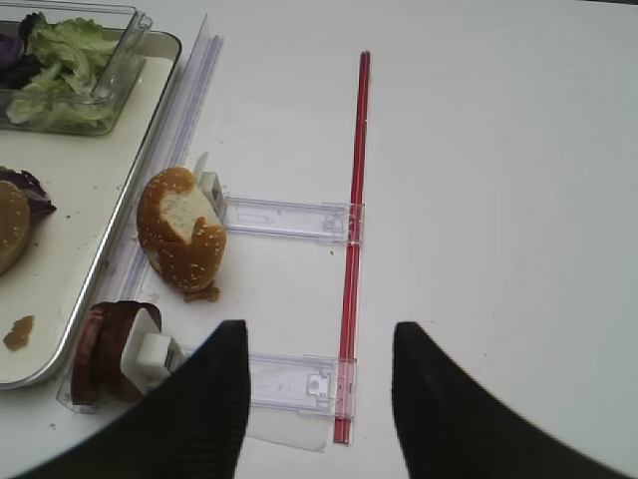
Q: Quick one: depth of point (270, 71), in inches?
A: 20.2
Q: How far does point (395, 280) lie from the point of view of this shot, in inches?
A: 14.8
Q: Estimate, in the real 3D scene, the distance from point (296, 234) to point (270, 71). (Unit: inches)
A: 8.2
Q: closest to cam between point (523, 74) and point (331, 255)?
A: point (331, 255)
Q: How far into the scene is point (296, 234), counting from the camera, in inches?
A: 15.7
